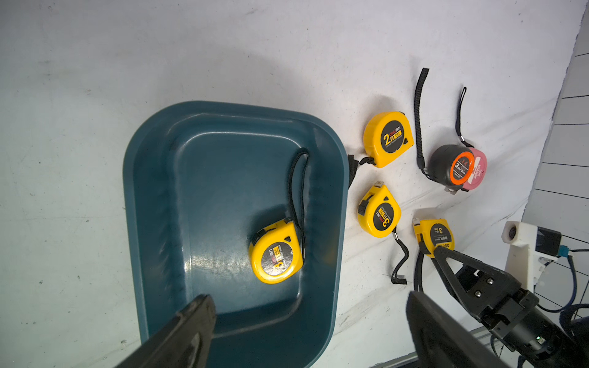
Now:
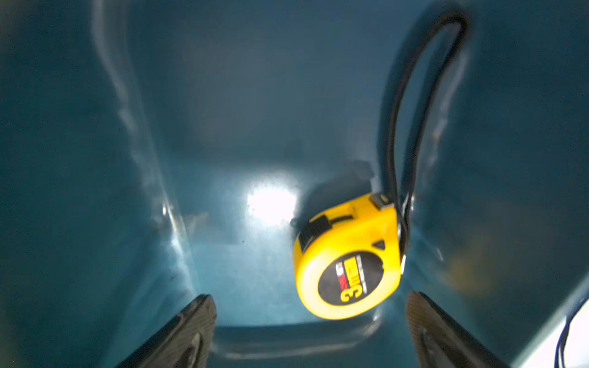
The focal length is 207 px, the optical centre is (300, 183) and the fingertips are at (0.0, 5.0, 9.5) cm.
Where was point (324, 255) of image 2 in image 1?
[263, 246]
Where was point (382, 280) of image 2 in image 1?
[292, 257]
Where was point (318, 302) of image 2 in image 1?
[263, 272]
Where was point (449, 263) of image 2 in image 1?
[325, 251]
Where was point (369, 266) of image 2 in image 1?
[284, 250]
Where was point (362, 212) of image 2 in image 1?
[279, 225]
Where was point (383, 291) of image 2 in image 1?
[294, 264]
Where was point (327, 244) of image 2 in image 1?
[264, 240]
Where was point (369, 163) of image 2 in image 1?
[283, 204]
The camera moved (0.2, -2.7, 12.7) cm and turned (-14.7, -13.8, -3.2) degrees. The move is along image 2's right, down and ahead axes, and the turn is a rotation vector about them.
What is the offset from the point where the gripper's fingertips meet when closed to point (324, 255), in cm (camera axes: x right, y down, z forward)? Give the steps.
In image 1: (263, 246)
Lens distortion: small, but non-square pixels can throw off triangulation
Depth by eye ≈ 9.5 cm
Right of the camera ≈ 1.1 cm
Down from the camera ≈ 3.1 cm
Offset = (right, down, depth) - fingertips = (1.1, 3.1, 9.5) - (0.0, 5.0, 9.5) = (1.1, -1.9, 0.0) cm
Between the fingers? maybe
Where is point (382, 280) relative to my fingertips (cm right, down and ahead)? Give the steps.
In image 1: (292, 257)
Lens distortion: small
With the camera's turn undone = (292, 257) rotated by (14.7, 13.8, 3.2) degrees = (339, 202)
Shift in y = 202 - 280 = -78 px
Pixels from centre = 202 - 183 = 19 px
Depth = (focal length · move down - pixels from centre · move ahead) / shift = (207 · (-2.7) - 19 · 12.7) / (-78) = (-558.9 - 241.3) / (-78) = -800.2 / (-78) = 10.3 cm
Right of the camera ≈ 4.1 cm
Down from the camera ≈ 4.5 cm
Offset = (right, down, depth) - fingertips = (4.1, 4.5, 10.3) - (0.0, 5.0, 9.5) = (4.1, -0.5, 0.8) cm
Between the fingers? maybe
